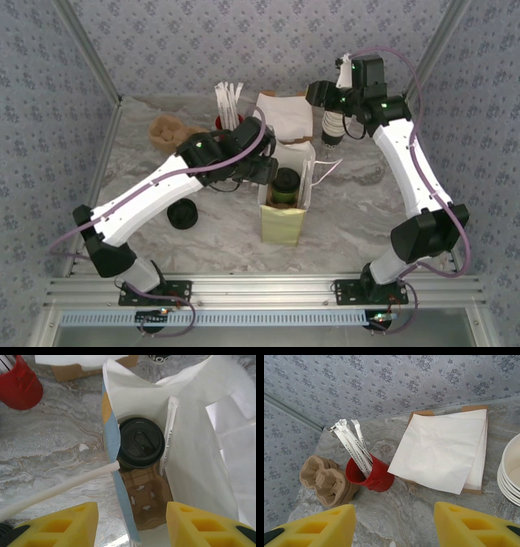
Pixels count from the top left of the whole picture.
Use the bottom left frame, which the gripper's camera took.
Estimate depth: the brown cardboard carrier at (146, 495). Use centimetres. 35.9 cm
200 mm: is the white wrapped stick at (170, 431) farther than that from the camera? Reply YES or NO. YES
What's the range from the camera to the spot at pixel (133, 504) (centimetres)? 35.0 cm
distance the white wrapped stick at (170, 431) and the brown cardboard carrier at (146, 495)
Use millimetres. 170 mm
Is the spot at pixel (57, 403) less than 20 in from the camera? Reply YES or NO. YES
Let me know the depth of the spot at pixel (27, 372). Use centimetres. 28.3 cm
